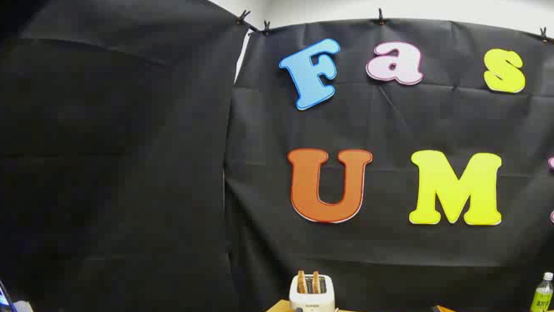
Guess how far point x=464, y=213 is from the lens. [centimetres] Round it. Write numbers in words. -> Seventy-four centimetres
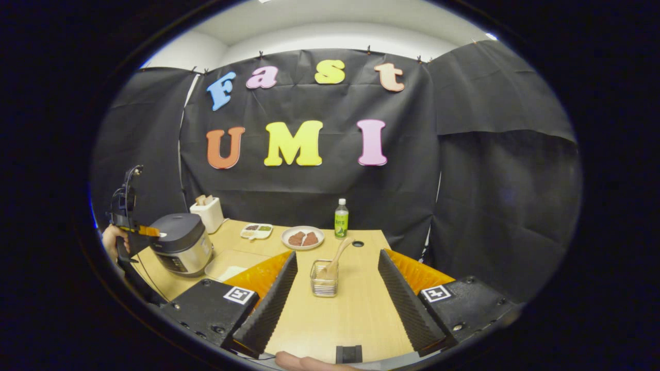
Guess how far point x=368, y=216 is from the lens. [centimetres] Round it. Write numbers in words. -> One hundred two centimetres
